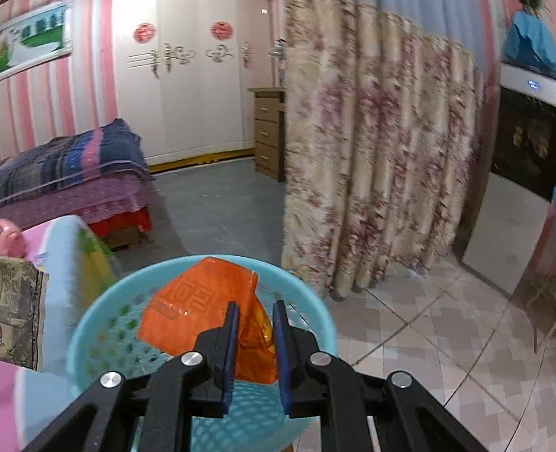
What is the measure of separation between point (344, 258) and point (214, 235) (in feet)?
2.524

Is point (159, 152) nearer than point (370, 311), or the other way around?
point (370, 311)

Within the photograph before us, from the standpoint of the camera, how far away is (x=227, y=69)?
2296mm

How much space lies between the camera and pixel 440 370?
653 mm

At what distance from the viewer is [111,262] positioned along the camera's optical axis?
1.874 feet

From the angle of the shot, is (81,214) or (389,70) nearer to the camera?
(389,70)

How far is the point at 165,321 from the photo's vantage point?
0.128 metres

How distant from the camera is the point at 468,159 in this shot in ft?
2.788

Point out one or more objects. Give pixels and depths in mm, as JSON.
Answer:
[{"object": "orange packet", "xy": [202, 301], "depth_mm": 134}]

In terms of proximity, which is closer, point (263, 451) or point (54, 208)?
point (263, 451)

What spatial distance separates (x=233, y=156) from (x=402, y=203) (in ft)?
7.164

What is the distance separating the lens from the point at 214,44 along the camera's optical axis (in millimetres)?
2108

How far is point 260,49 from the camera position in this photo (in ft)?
7.761

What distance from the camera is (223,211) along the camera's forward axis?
5.335 feet

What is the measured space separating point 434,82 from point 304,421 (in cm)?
96.6

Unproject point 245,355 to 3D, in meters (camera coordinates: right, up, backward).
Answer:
(-0.014, -0.058, -0.110)

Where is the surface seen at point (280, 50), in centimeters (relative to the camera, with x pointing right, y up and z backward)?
(5.0, 140.8, -180.8)

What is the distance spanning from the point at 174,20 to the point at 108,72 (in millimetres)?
973
